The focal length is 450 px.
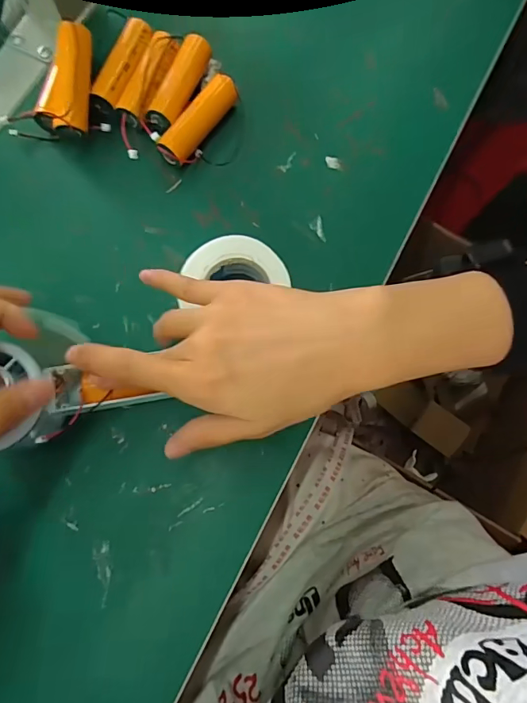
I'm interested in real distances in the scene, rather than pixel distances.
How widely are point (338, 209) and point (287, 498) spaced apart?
0.889 ft

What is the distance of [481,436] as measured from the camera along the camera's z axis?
2.595 ft

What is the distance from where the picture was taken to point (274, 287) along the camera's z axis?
0.724 ft

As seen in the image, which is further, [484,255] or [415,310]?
[484,255]

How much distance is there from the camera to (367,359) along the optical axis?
20.8cm

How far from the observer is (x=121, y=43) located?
12.77 inches

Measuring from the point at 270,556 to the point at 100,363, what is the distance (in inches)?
11.42

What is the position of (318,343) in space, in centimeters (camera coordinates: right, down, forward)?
(2.6, -0.4, 20.7)

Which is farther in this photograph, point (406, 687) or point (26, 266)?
point (26, 266)

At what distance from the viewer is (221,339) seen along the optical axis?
20.5cm

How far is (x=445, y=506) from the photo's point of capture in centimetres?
44.9

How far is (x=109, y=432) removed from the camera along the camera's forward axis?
0.28m

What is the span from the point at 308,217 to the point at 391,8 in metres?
0.21

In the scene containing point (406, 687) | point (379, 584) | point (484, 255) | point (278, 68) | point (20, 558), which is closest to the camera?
point (406, 687)

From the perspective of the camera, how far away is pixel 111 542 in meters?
0.27

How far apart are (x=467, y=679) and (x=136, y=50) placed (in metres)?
0.41

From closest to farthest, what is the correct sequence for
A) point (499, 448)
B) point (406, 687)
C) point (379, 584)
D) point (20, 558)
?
point (406, 687) → point (20, 558) → point (379, 584) → point (499, 448)

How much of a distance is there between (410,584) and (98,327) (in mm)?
315

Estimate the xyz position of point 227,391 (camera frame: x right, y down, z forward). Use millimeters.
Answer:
(-16, 18, 203)

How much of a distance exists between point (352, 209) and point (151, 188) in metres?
0.14

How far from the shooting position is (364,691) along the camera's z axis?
0.698 ft

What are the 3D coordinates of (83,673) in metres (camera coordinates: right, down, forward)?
(-0.103, 0.184, 0.256)

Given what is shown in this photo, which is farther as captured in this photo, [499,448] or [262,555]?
[499,448]
